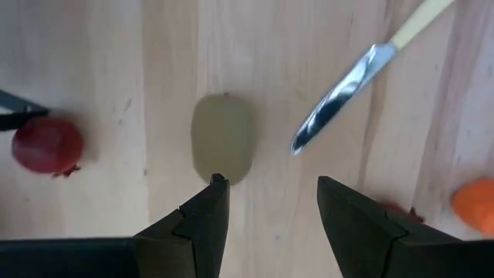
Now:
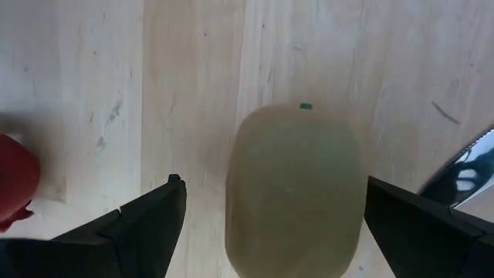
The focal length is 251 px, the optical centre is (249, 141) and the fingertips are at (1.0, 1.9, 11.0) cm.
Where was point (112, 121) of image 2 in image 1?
[127, 109]
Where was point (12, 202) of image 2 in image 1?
[69, 160]
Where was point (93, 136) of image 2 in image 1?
[116, 118]
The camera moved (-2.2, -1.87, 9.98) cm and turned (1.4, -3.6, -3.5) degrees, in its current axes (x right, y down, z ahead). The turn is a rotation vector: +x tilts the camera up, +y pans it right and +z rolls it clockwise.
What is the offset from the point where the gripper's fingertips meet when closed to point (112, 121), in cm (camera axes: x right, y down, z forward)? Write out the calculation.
Same point in image 1: (127, 109)
Lens distortion: small
With the camera's turn undone = (127, 109) rotated by (-1.4, 3.6, 3.5) degrees = (148, 109)
Disparity in x = 148 - 112 = 36 px
Pixels from centre = 148 - 249 = -101 px
Depth = (focal length * move right - pixels from centre * move ahead) / disparity = (251 * (-2.2) - (-101) * 9.98) / 36 = (-552.2 - (-1007.98)) / 36 = 455.78 / 36 = 12.7 cm
Right of the camera = (x - centre x) * depth / focal length = (112 - 249) * 12.7 / 251 = -6.9 cm
Down from the camera = (y - centre y) * depth / focal length = (121 - 141) * 12.7 / 251 = -1.0 cm
Offset = (right, down, depth) - fingertips = (-6.9, -1.0, 12.7) - (1.0, 1.9, 11.0) = (-7.9, -2.9, 1.7) cm
If I closed now, would that point be between the fingertips? no
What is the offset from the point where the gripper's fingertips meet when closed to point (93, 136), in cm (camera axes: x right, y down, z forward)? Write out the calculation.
Same point in image 1: (116, 118)
Lens distortion: small
With the camera's turn undone = (116, 118) rotated by (-1.4, 3.6, 3.5) degrees = (137, 117)
Disparity in x = 137 - 93 = 44 px
Pixels from centre = 137 - 249 = -112 px
Depth = (focal length * move right - pixels from centre * move ahead) / disparity = (251 * (-2.2) - (-112) * 9.98) / 44 = (-552.2 - (-1117.76)) / 44 = 565.56 / 44 = 12.9 cm
Right of the camera = (x - centre x) * depth / focal length = (93 - 249) * 12.9 / 251 = -8.0 cm
Down from the camera = (y - centre y) * depth / focal length = (136 - 141) * 12.9 / 251 = -0.3 cm
Offset = (right, down, depth) - fingertips = (-8.0, -0.3, 12.9) - (1.0, 1.9, 11.0) = (-9.0, -2.2, 1.9) cm
If I closed now, would that point be between the fingertips? no
